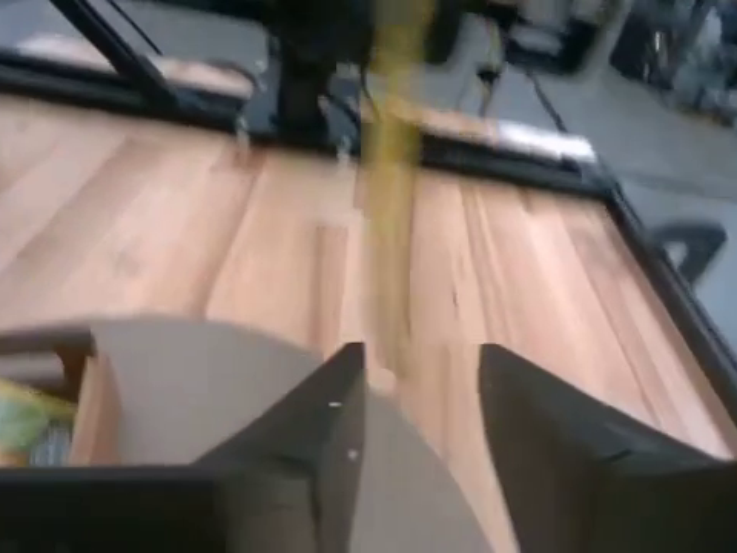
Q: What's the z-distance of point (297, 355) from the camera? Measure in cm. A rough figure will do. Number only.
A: 33
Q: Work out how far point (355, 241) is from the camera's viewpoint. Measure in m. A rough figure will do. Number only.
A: 0.44
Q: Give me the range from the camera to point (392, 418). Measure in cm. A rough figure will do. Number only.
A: 30
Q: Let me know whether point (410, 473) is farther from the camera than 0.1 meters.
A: yes
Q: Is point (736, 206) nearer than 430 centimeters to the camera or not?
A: yes
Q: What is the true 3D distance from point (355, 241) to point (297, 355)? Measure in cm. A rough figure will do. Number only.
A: 14
